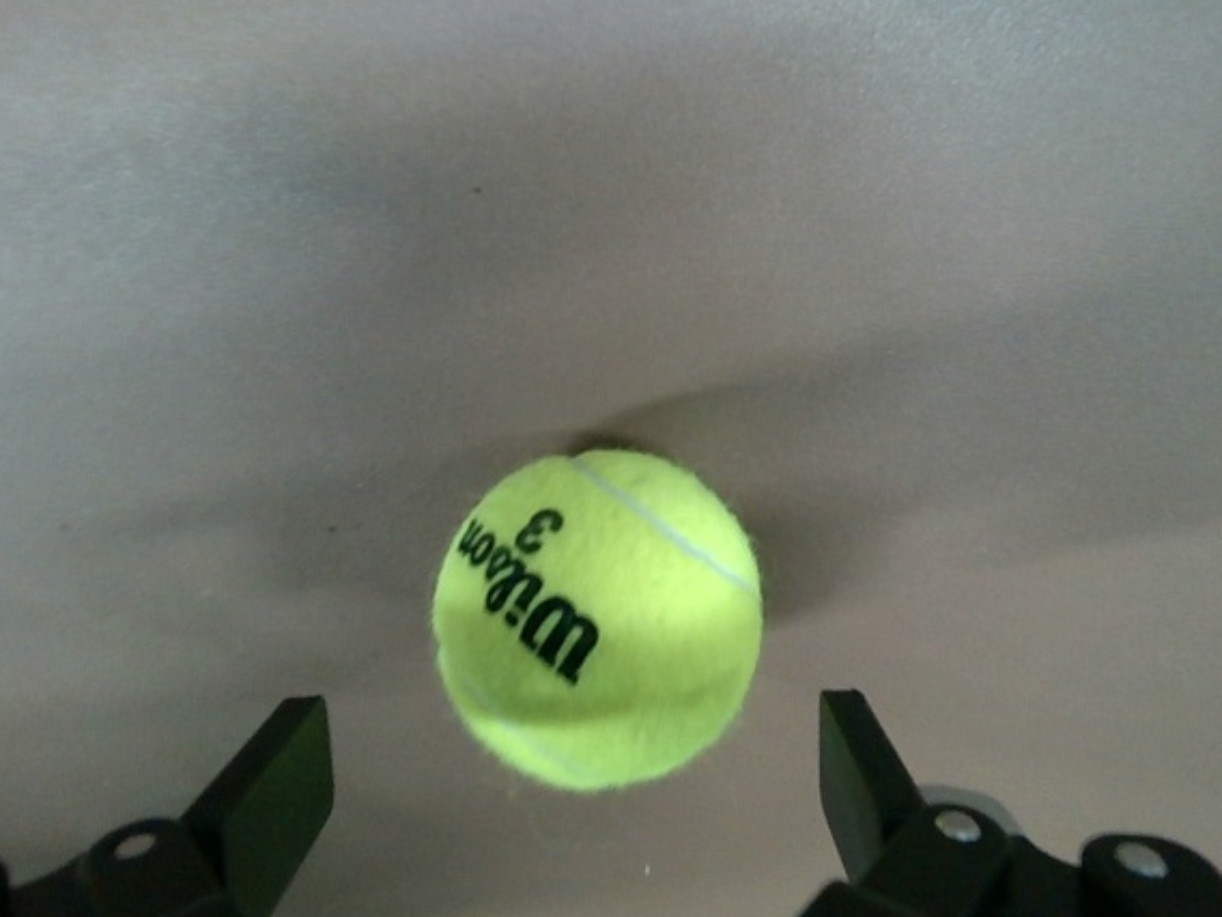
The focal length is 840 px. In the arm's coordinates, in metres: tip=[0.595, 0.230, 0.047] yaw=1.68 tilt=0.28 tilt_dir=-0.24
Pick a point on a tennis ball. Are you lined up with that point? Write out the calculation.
Tennis ball: pixel (597, 614)
Going straight down, the gripper lands at: (576, 709)
Error right in the image: about 0.006 m
Error up in the image: about 0.027 m
Image right, in the arm's axes = (cos(yaw), sin(yaw)) = (cos(1.68), sin(1.68)) = (-0.109, 0.994)
Image up, in the arm's axes = (-sin(yaw), cos(yaw)) = (-0.994, -0.109)
Move = error right * image right + error up * image up = 0.006 * (-0.109, 0.994) + 0.027 * (-0.994, -0.109) = (-0.027, 0.003) m
Goal = tip + move = (0.595, 0.230) + (-0.027, 0.003) = (0.568, 0.233) m
Length of the move = sqrt((-0.027)^2 + 0.003^2) = 0.027 m
Lined up (within 0.02 m)? 0.027 >= 0.02, so no
